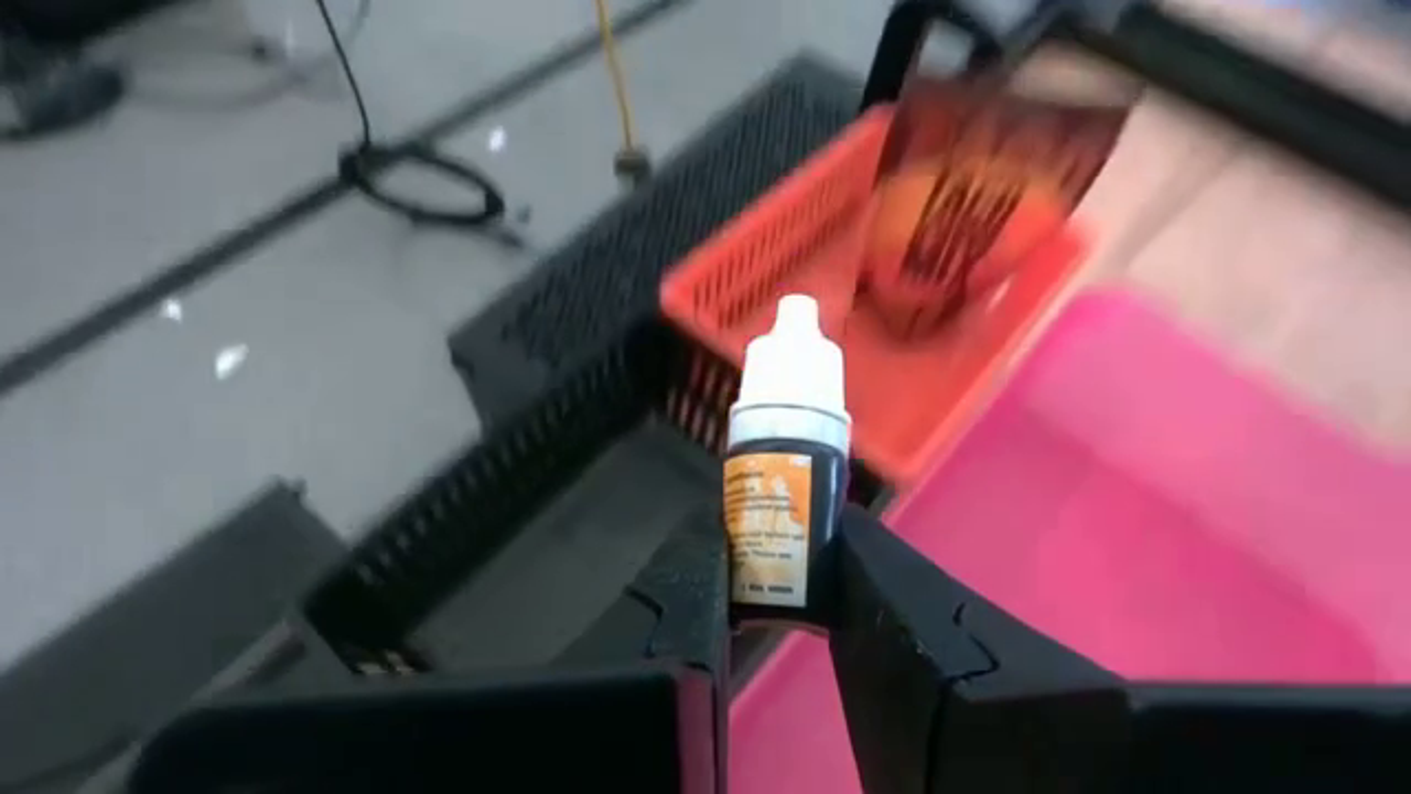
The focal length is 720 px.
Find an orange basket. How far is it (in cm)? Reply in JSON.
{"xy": [790, 250], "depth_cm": 32.0}
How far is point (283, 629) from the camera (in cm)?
22.9
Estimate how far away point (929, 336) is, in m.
0.320
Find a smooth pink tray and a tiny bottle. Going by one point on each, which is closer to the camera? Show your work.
Smooth pink tray: pixel (1178, 526), depth ≈ 29.2 cm
Tiny bottle: pixel (790, 426), depth ≈ 9.7 cm
Compare the depths: 9.7 < 29.2
Closer: tiny bottle
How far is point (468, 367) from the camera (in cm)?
64.0
